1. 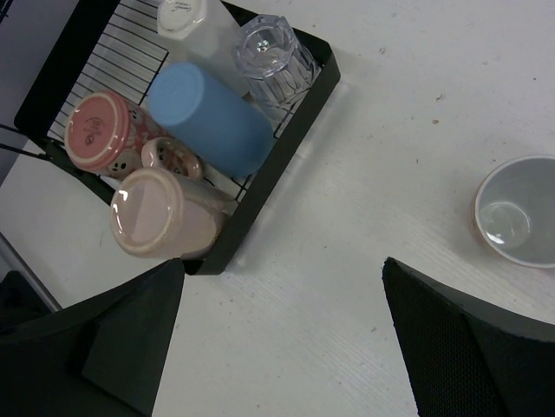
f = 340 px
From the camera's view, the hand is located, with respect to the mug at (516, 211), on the left.
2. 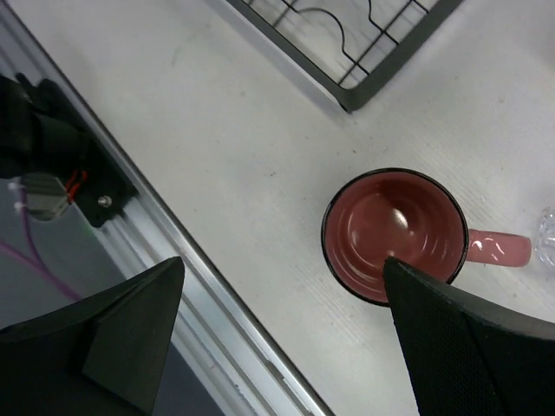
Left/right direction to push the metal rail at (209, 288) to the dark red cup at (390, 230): right.
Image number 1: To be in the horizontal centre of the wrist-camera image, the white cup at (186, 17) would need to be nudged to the right.
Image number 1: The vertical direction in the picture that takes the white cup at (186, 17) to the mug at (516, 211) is down.
